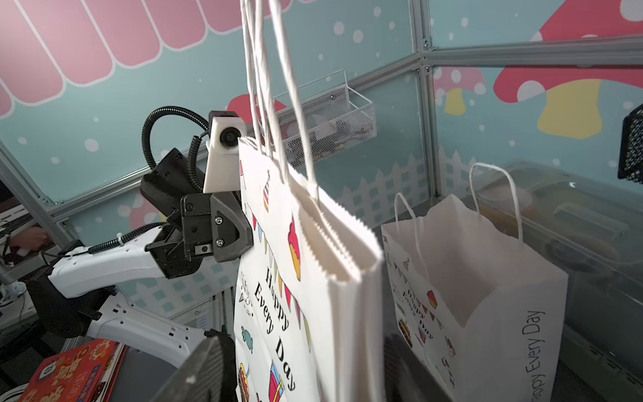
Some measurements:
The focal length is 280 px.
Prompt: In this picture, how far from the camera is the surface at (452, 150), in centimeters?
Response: roughly 87.3 cm

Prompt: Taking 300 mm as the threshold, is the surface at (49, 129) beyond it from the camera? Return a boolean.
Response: true

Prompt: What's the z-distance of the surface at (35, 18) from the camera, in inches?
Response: roughly 19.5 in

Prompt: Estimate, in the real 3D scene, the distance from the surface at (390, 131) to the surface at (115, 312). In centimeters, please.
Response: roughly 79.7 cm

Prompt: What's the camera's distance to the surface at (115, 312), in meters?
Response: roughly 0.454 m

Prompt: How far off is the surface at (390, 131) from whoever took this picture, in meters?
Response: roughly 0.882 m

